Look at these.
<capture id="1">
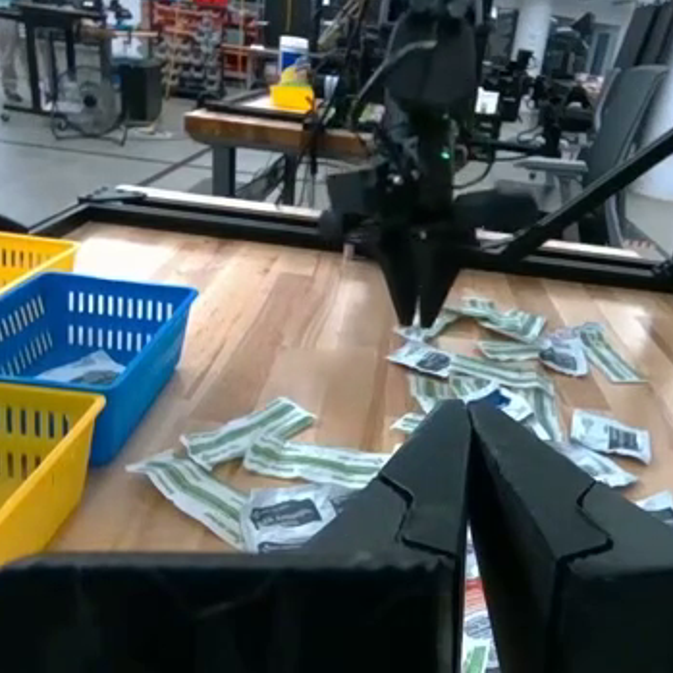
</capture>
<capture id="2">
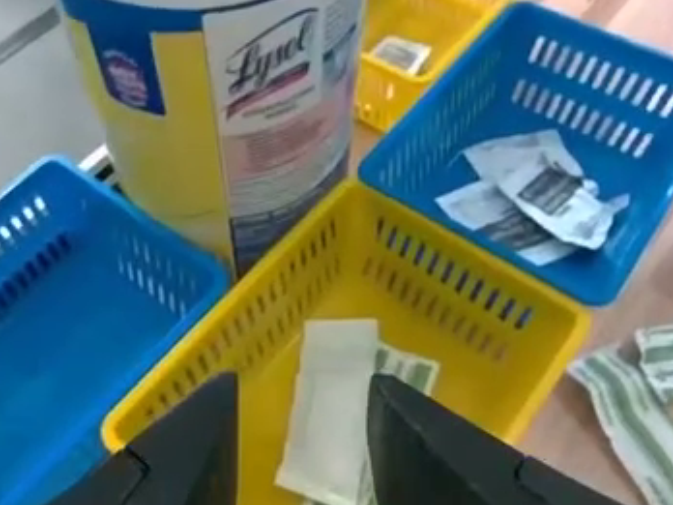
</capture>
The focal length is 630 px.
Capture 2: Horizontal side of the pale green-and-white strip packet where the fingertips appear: left
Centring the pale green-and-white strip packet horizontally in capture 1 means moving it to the right.
